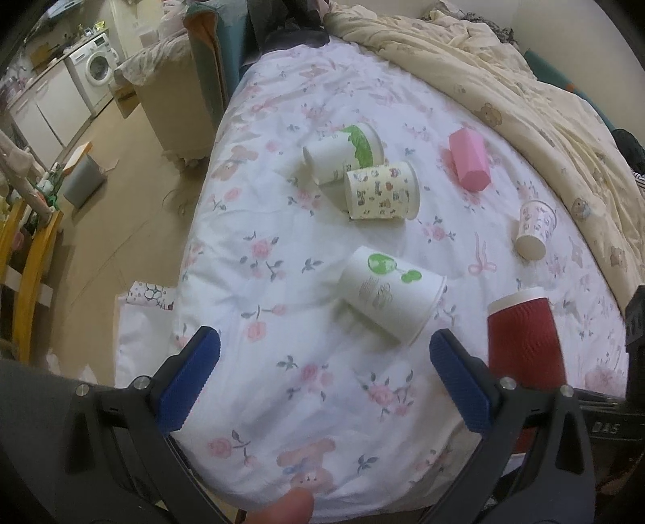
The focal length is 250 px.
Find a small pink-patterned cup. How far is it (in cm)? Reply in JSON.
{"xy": [534, 230], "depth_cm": 25.2}
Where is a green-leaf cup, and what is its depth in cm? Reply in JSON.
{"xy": [343, 151], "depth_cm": 26.3}
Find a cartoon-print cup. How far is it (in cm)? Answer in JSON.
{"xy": [383, 192], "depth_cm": 24.1}
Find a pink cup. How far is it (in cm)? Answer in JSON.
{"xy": [470, 159], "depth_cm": 30.8}
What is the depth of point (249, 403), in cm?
17.2
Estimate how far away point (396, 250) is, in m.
0.273
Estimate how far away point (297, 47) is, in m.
0.491
